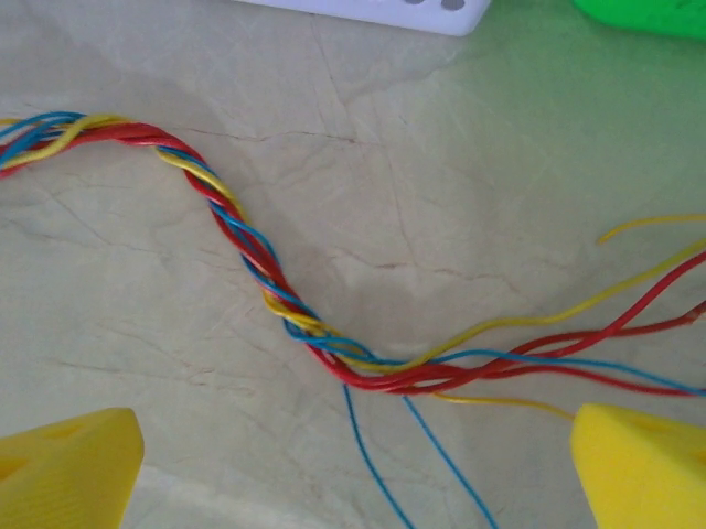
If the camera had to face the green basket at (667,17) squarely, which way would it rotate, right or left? Right.
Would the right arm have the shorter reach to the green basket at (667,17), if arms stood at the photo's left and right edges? Yes.
